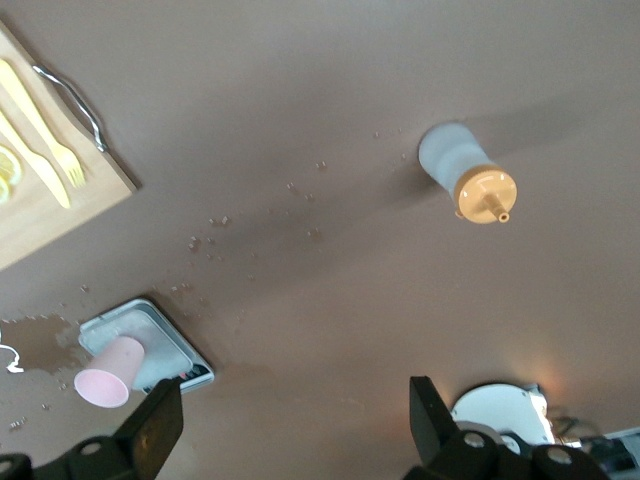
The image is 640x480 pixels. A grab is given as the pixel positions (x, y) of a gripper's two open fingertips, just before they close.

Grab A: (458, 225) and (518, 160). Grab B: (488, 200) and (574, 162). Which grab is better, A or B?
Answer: A

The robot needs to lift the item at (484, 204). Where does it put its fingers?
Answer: [[444, 209], [510, 159]]

